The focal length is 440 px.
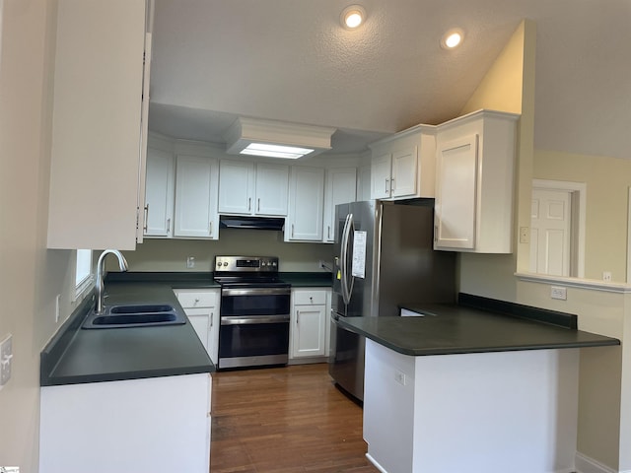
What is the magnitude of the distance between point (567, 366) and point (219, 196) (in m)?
3.33

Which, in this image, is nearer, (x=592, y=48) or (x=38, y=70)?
(x=38, y=70)

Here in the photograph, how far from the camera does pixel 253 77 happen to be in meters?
3.14

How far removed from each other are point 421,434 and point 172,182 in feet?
10.5

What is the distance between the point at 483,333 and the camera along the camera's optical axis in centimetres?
244

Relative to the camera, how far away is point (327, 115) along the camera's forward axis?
357cm

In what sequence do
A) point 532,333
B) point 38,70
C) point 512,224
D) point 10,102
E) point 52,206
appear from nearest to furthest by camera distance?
point 10,102
point 38,70
point 52,206
point 532,333
point 512,224

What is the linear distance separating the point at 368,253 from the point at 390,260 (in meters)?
0.19

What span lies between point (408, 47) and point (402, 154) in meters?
0.87

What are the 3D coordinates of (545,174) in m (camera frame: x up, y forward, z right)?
(0.58, 4.08, 2.16)

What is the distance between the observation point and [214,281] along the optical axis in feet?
14.8

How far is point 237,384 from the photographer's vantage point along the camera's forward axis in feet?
12.9

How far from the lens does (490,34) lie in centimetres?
312

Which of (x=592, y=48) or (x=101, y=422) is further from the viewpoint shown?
(x=592, y=48)

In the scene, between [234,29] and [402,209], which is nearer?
[234,29]

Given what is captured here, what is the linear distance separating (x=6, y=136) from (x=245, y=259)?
12.5ft

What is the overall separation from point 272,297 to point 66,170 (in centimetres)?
303

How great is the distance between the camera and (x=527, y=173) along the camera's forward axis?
9.96ft

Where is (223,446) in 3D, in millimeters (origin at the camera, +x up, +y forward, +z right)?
(-1337, 2764, -586)

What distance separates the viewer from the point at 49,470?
153 cm

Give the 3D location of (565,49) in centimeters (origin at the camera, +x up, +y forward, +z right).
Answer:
(139, 324, 186)

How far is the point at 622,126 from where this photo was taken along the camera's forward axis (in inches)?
157

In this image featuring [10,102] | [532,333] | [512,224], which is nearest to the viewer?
[10,102]
